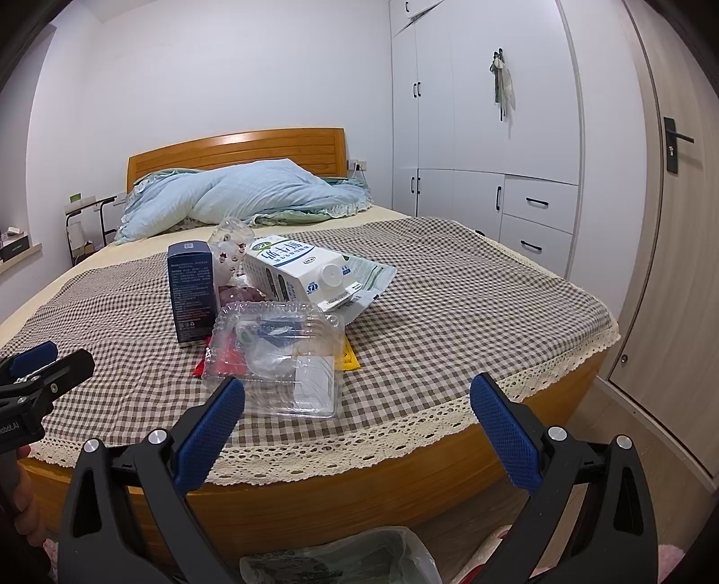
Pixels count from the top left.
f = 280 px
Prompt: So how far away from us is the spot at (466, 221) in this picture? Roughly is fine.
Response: I'd estimate 5 feet.

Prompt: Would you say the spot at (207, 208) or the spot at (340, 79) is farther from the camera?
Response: The spot at (340, 79) is the farther one.

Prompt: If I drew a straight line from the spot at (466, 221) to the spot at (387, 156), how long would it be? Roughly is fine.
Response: That's roughly 4 feet.

